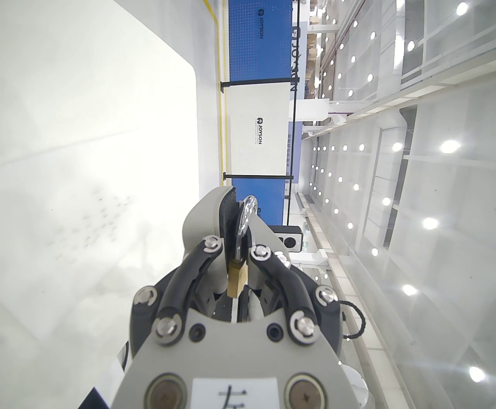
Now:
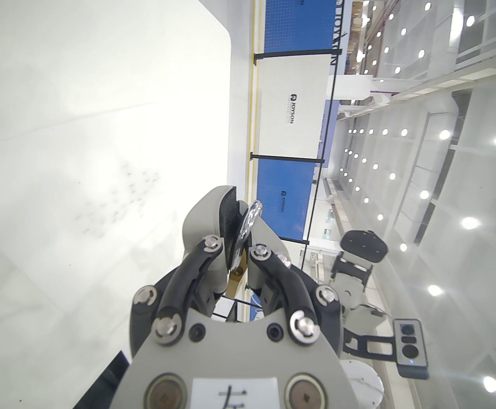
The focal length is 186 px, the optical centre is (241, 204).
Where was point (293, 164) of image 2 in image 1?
[265, 182]
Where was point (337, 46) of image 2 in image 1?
[295, 74]
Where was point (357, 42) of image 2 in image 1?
[313, 69]
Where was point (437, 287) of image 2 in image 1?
[411, 287]
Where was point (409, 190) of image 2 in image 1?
[372, 199]
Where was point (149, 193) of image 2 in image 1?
[121, 216]
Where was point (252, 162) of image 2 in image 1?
[225, 182]
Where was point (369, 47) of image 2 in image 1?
[324, 74]
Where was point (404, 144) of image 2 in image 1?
[363, 157]
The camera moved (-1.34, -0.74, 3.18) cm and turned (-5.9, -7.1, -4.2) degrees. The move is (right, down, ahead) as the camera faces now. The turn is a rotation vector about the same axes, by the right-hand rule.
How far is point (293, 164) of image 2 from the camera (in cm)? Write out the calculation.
Match in image 1: (265, 182)
Lens distortion: small
Corrected for the turn = (265, 182) rotated by (5.9, 7.1, 4.2) degrees = (292, 164)
Shift in x = 292 - 293 = -1 px, too small to triangulate
Depth by eye ≈ 297.4 cm
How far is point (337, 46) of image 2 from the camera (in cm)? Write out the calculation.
Match in image 1: (295, 74)
Lens distortion: too large to triangulate
Depth by eye ≈ 218.2 cm
